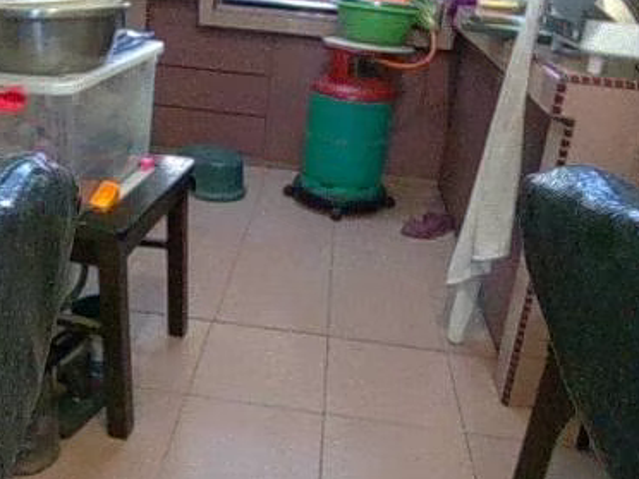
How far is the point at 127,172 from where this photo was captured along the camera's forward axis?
126.9cm

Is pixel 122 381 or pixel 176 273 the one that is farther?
pixel 176 273

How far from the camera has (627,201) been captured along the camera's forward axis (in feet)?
0.28

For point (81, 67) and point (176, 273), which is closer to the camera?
point (81, 67)

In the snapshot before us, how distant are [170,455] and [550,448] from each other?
2.096 ft

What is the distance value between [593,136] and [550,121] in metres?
0.10

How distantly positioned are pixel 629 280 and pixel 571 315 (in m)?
0.02

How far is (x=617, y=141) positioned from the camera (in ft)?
3.98

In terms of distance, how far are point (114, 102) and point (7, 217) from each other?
1132 mm

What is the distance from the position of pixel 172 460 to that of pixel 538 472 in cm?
60.9

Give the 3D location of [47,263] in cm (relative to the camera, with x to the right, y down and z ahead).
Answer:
(-3.3, 0.3, 8.4)

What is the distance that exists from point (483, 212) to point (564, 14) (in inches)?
16.79

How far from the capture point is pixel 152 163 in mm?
1347

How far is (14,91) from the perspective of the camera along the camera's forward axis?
0.96m

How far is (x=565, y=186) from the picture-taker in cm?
9.5

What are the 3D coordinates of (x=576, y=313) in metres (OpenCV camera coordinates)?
(0.032, 0.009, 0.092)

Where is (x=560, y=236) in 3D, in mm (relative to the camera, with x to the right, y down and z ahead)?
(32, -1, 95)

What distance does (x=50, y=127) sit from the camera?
996 millimetres

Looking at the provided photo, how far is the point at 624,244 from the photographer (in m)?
0.08

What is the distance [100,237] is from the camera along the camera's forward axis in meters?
1.08
